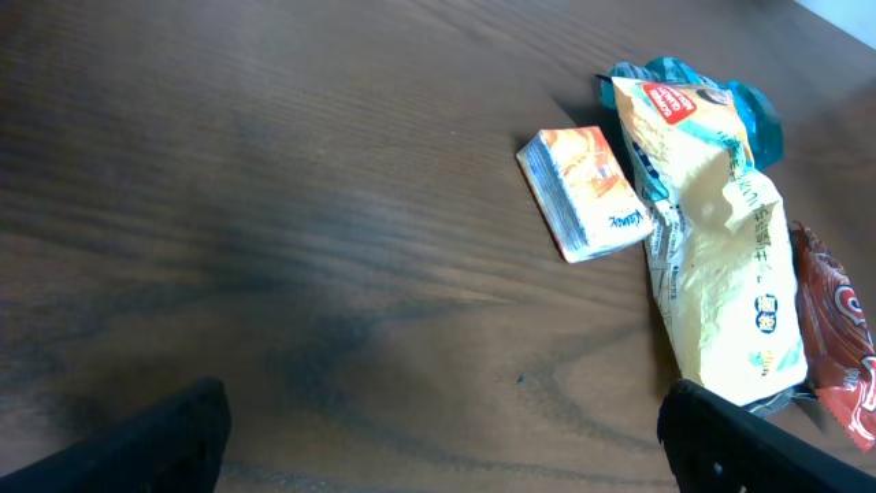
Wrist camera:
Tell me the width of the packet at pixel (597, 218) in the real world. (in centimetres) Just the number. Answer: 5.2
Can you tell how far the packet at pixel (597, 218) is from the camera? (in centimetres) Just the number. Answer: 23.4
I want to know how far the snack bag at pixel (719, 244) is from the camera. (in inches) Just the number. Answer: 9.5
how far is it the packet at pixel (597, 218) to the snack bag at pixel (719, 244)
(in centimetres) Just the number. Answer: 7.2
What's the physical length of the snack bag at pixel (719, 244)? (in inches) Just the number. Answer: 6.9
